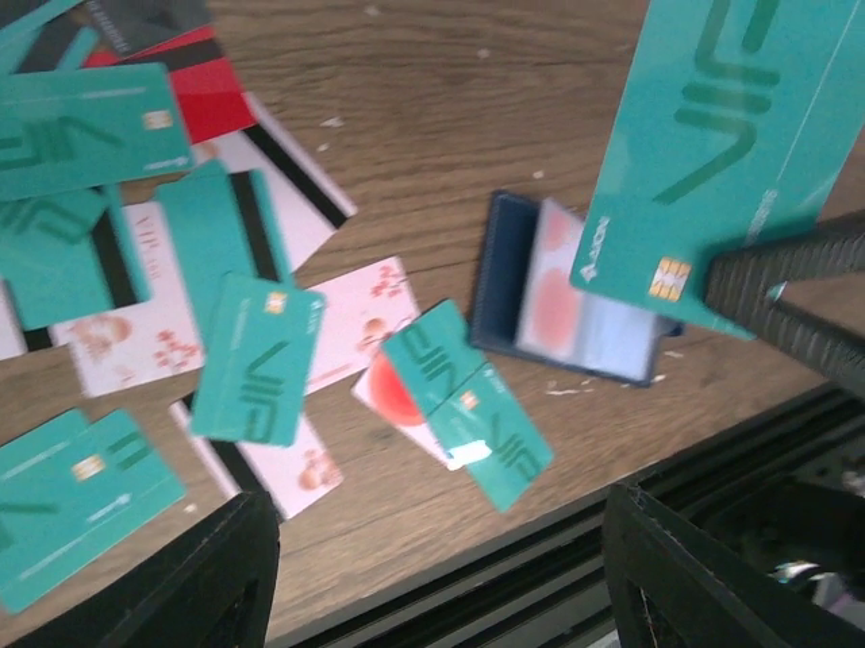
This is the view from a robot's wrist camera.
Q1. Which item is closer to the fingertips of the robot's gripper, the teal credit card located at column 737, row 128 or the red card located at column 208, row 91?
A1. the teal credit card

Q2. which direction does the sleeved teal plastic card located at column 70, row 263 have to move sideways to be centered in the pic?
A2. right

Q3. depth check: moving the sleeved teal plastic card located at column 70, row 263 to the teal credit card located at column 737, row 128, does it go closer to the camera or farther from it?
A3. closer

